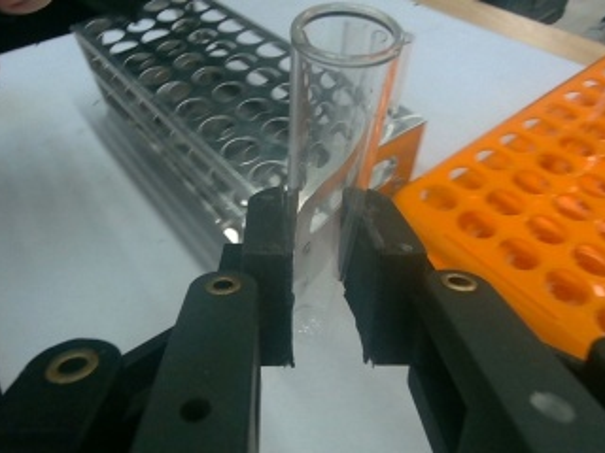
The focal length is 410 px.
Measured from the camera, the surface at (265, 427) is 18 cm away.
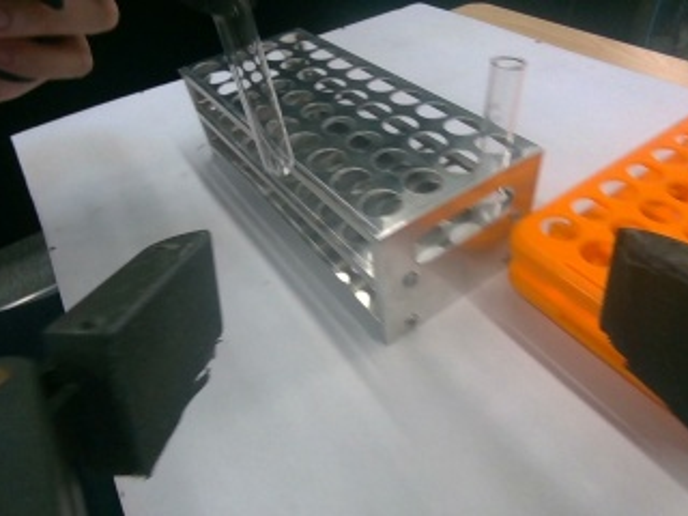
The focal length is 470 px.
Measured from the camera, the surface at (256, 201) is 34 cm away.
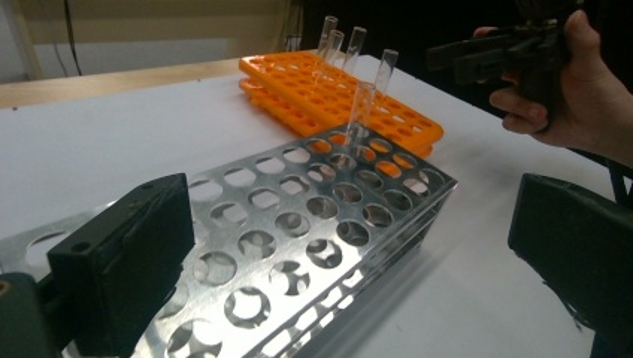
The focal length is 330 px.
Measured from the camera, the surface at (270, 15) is 174 cm away.
